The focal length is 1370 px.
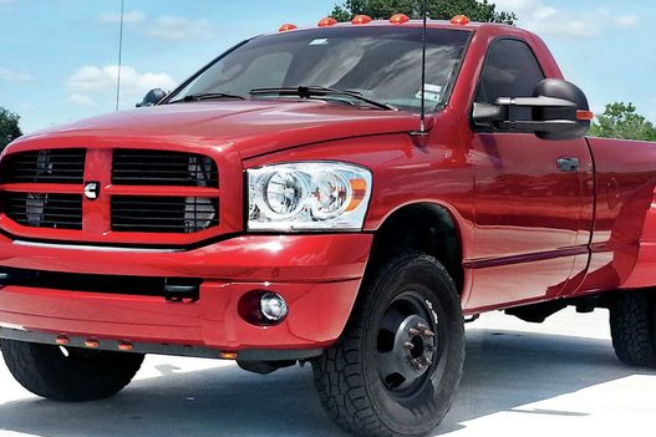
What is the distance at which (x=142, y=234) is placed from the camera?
533 cm

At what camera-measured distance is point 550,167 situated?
6801 mm

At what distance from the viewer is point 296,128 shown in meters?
5.41

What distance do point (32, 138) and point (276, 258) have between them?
4.43 feet

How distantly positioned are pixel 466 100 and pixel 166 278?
6.04ft

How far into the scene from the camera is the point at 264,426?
6058 mm

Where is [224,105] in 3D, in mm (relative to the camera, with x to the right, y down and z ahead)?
(-472, -518, 6260)

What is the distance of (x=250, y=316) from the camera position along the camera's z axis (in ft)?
17.0

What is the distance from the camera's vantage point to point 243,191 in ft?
17.1

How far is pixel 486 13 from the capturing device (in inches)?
2788

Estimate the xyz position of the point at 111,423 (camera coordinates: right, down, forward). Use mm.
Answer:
(-963, 913, 6090)

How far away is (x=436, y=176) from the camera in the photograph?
586 centimetres

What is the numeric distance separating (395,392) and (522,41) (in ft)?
7.69

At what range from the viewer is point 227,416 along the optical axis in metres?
6.31

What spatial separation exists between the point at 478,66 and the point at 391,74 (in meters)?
0.44

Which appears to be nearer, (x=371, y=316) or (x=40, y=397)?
(x=371, y=316)

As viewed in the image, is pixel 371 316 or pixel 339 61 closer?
pixel 371 316

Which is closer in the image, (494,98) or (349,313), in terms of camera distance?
(349,313)

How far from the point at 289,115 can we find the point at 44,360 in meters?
1.74

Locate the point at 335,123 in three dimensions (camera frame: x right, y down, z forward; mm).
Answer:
(30, -383, 5542)

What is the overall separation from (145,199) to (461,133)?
5.15 feet

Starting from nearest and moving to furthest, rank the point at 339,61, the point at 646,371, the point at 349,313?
the point at 349,313, the point at 339,61, the point at 646,371

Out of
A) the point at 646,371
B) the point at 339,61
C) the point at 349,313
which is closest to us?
the point at 349,313
